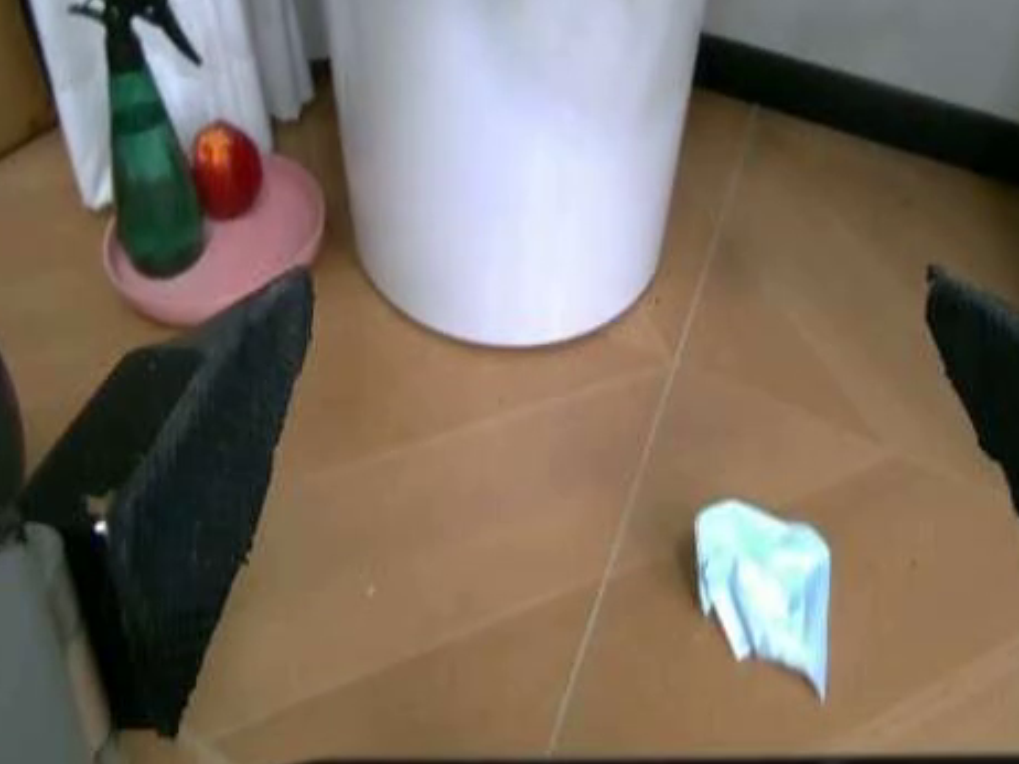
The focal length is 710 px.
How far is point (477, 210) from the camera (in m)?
0.601
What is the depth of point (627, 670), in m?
0.492
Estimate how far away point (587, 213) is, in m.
0.616
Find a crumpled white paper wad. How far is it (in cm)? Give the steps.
Location: (766, 588)
Endpoints: (700, 600), (830, 600)
Size in pixels = 830 - 700 = 130 px
Real size: about 9.6 cm
Depth = focal length * real size / size in pixels = 710 * 9.6 / 130 = 52.4 cm
